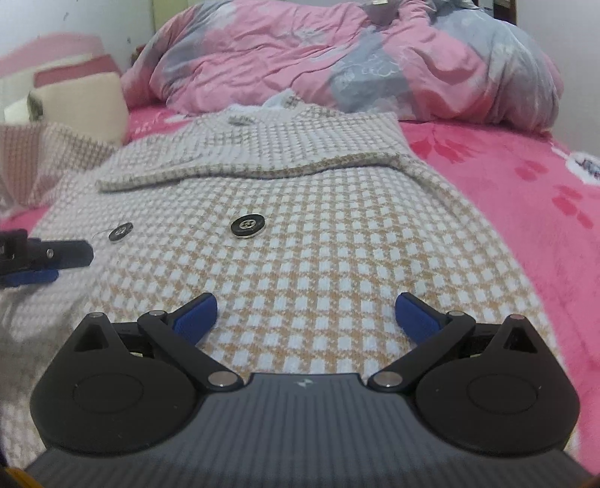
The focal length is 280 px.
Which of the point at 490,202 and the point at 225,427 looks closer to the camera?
the point at 225,427

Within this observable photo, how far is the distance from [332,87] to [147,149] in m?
0.36

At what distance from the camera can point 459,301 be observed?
14.0 centimetres

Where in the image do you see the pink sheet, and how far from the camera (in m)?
(524, 195), 0.262 m

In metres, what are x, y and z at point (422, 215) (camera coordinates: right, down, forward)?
(0.094, -0.016, 0.215)

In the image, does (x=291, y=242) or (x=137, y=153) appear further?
(x=137, y=153)

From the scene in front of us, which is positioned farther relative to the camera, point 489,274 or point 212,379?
point 489,274

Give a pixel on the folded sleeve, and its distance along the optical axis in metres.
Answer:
(243, 168), 0.289 metres

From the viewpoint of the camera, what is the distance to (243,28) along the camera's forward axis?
2.252 ft

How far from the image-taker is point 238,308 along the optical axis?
0.15 m

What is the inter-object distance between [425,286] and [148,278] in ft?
0.58

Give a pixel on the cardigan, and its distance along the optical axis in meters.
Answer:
[318, 244], 0.192 meters

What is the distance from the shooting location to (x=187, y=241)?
20.1 cm

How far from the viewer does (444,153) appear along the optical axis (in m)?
0.36

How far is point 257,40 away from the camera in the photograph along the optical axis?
69.8 centimetres

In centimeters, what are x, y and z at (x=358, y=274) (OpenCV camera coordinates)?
(3.2, 2.4, 16.6)

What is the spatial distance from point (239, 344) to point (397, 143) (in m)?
0.31

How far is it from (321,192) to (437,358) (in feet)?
0.67

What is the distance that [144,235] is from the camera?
21.3 centimetres

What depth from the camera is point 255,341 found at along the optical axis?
133 mm
